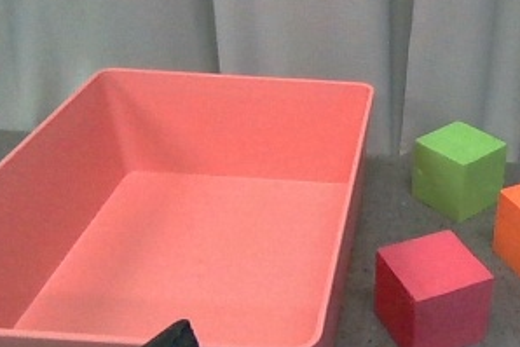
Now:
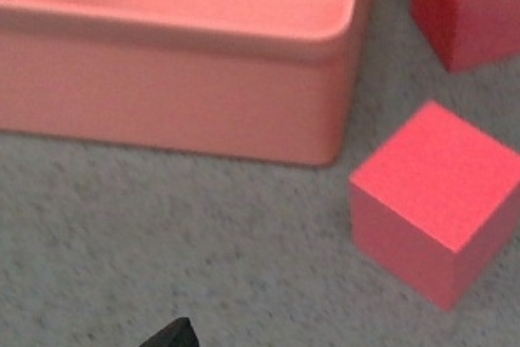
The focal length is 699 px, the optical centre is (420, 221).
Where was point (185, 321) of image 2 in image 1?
on the gripper
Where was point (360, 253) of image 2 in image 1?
out of view
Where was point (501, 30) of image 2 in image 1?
[454, 325]
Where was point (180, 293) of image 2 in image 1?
out of view
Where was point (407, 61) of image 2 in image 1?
out of view
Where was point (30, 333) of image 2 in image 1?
out of view
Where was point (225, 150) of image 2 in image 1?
out of view
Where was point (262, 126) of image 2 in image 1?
out of view
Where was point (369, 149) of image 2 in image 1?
out of view
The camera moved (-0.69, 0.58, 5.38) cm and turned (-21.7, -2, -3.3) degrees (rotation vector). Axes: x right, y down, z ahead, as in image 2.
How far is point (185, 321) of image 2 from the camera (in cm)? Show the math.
Match in image 1: it moves with the camera, so can't triangulate
Depth by eye ~ 9.9 cm
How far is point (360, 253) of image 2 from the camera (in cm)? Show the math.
Match in image 1: out of view, so can't triangulate
Depth by eye ~ 34.8 cm
